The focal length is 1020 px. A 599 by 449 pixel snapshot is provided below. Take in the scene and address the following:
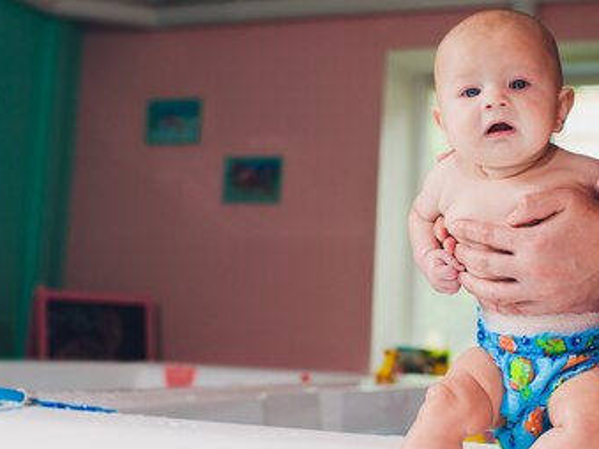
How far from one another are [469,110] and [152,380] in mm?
2603

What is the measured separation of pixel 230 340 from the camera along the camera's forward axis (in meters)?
4.76

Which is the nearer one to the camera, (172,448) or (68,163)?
(172,448)

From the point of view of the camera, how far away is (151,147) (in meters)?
5.01

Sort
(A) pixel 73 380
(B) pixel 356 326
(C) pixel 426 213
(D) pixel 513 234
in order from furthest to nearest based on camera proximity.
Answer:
(B) pixel 356 326, (A) pixel 73 380, (C) pixel 426 213, (D) pixel 513 234

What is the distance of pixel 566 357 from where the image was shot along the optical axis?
3.02 ft

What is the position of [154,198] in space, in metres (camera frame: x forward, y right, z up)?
(4.97, -0.70, 0.12)

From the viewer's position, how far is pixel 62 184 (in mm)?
5095

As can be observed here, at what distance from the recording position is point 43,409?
4.07 feet

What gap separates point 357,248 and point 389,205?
10.3 inches

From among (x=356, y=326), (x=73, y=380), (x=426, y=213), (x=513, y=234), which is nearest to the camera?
(x=513, y=234)

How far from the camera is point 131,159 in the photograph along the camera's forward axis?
5036 millimetres

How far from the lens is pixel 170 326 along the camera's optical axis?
4.87 metres

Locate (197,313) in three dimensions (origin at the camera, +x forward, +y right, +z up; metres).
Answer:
(4.83, -0.48, -0.42)

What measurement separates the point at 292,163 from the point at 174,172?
24.7 inches

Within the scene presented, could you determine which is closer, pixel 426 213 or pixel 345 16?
pixel 426 213

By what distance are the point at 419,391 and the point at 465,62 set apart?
1585 mm

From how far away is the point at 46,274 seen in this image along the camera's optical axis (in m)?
4.98

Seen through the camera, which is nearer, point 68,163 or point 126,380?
point 126,380

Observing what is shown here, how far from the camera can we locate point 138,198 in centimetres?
500

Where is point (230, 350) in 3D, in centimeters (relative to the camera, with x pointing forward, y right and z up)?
(475, -32, -59)

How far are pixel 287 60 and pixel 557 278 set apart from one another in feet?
13.2

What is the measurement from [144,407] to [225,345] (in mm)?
3086
